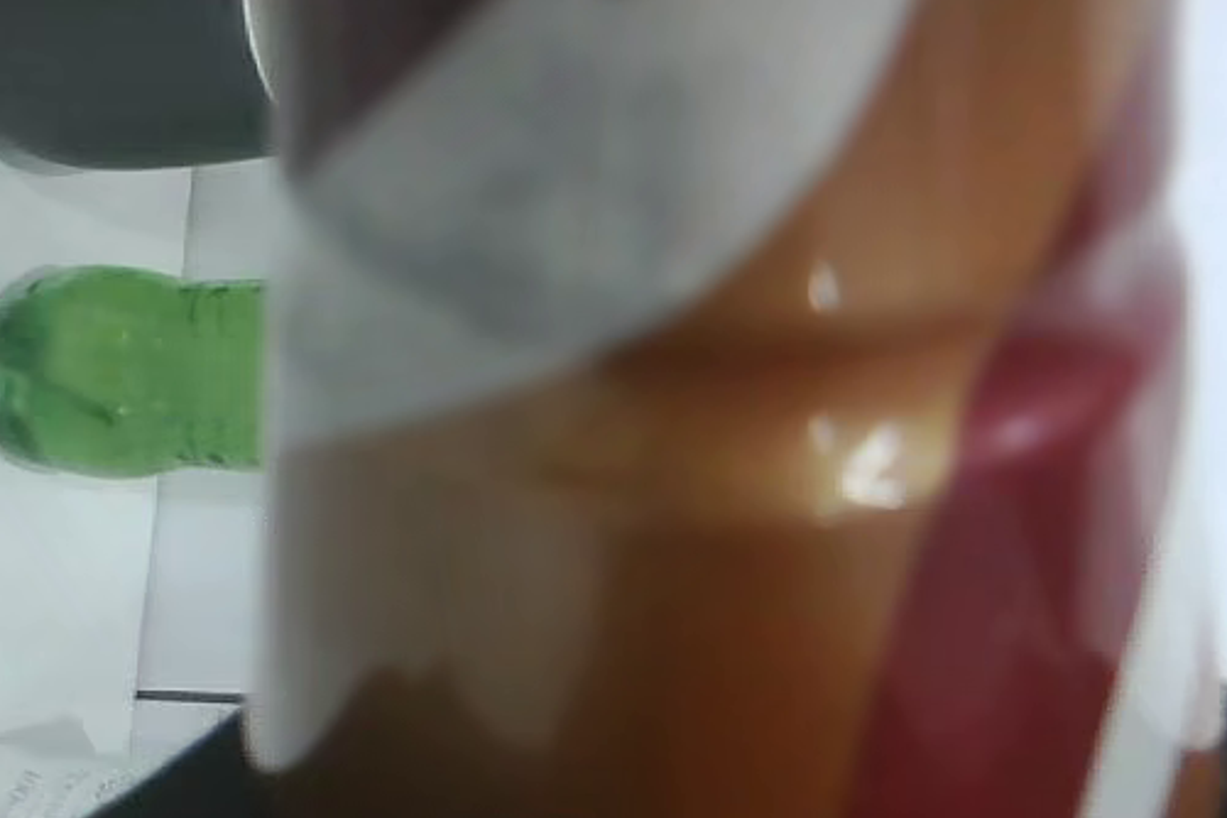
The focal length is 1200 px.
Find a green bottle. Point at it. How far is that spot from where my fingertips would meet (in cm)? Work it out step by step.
Where the fingertips would meet: pixel (743, 663), depth: about 12.1 cm
Green bottle: pixel (121, 371), depth: about 29.0 cm
Ahead = object depth - fingertip depth = 29.0 - 12.1 = 16.9 cm
Right of the fingertips: about -15.0 cm
Down from the fingertips: about -3.5 cm
Total distance = sqrt(ahead^2 + right^2 + down^2) = sqrt(16.9^2 + (-15.0)^2 + (-3.5)^2) = 22.9 cm
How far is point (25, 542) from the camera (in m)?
0.302
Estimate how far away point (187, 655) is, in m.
0.374
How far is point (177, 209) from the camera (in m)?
0.365
